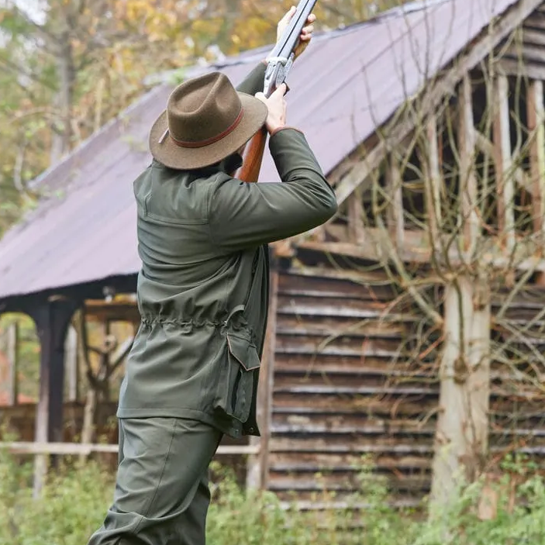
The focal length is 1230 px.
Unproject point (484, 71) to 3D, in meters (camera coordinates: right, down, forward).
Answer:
(1.79, -1.70, 10.44)

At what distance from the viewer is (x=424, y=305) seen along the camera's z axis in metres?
10.4

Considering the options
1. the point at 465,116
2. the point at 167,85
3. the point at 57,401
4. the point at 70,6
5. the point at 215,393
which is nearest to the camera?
the point at 215,393

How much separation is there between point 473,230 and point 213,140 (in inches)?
221

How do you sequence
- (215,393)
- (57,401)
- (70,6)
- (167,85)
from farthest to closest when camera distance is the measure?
(70,6) > (167,85) > (57,401) > (215,393)

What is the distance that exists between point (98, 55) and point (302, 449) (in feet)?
36.7

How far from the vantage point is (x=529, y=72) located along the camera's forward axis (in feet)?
38.6

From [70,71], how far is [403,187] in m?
12.4

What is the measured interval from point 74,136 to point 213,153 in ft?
54.8

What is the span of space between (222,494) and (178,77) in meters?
7.09

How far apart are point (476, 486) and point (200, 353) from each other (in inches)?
134

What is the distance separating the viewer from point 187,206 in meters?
4.69

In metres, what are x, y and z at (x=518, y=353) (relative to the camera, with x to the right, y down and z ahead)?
(2.03, 0.67, 10.20)

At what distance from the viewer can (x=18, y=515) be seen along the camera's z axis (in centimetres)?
1075

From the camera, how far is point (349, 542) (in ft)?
30.6

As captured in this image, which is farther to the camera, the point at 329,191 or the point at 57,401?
the point at 57,401

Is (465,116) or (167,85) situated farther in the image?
(167,85)

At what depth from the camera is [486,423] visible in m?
10.3

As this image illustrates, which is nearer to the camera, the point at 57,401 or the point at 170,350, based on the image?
the point at 170,350

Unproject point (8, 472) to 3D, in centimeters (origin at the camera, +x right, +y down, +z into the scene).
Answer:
(-249, 188, 1156)

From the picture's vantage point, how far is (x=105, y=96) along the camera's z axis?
19.8 metres

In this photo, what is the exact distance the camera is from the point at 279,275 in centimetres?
1092

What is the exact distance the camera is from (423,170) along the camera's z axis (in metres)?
10.1
